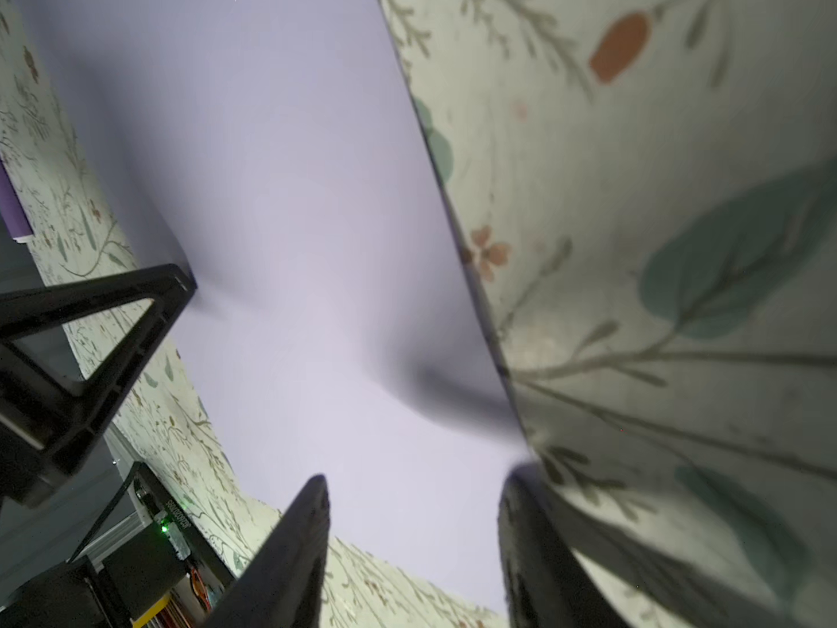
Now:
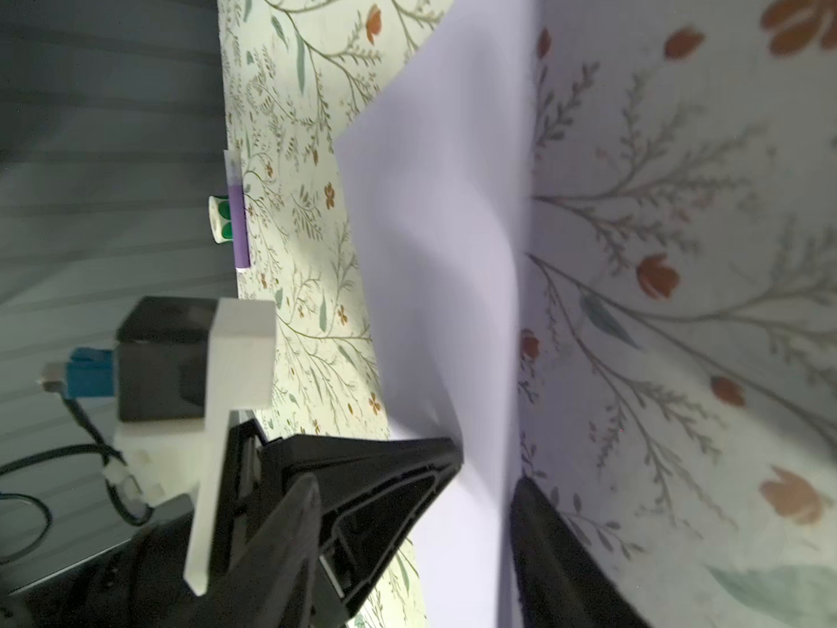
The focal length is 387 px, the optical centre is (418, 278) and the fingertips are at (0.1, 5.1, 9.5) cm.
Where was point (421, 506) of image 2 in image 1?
[148, 337]
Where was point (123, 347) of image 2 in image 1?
out of view
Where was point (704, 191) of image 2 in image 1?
out of view
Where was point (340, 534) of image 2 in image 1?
[8, 366]
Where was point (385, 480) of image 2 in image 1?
[70, 304]
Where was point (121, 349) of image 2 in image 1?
out of view
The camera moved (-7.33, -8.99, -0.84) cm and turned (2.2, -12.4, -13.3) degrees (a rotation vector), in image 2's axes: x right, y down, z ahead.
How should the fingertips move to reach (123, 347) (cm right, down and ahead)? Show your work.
In image 1: out of view, so can't triangulate
Estimated depth ≈ 11.2 cm
Right of the camera = (x - centre x) * depth / focal length = (123 - 418) * 11.2 / 387 = -8.5 cm
Down from the camera = (y - centre y) * depth / focal length = (347 - 278) * 11.2 / 387 = 2.0 cm
Offset = (right, down, depth) - fingertips = (-8.5, 2.0, 11.2) - (0.1, 5.1, 9.5) = (-8.6, -3.1, 1.7) cm
Between the fingers? no
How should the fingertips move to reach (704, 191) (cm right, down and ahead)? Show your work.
In image 1: out of view, so can't triangulate
Estimated depth ≈ 9.7 cm
Right of the camera ≈ 7.2 cm
Down from the camera ≈ -2.0 cm
Offset = (right, down, depth) - fingertips = (7.2, -2.0, 9.7) - (0.1, 5.1, 9.5) = (7.1, -7.1, 0.2) cm
Between the fingers? no
